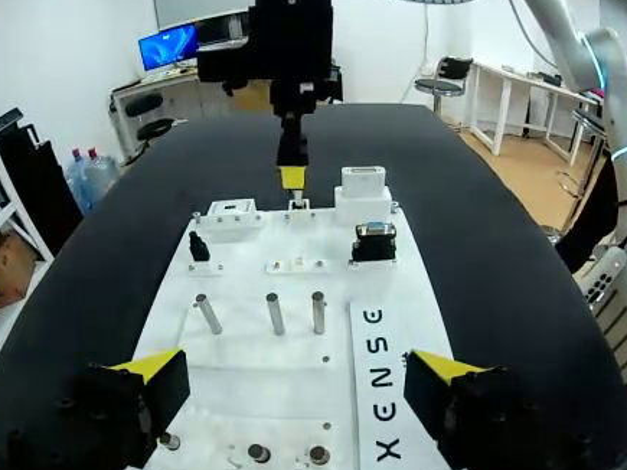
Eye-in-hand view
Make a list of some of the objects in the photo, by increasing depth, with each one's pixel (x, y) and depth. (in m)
metal peg: [319, 302]; 0.198 m
metal peg: [273, 302]; 0.202 m
white plastic block: [356, 182]; 0.301 m
white plastic block: [349, 211]; 0.316 m
white desk: [509, 78]; 1.624 m
computer monitor: [173, 45]; 2.357 m
white desk: [185, 97]; 2.702 m

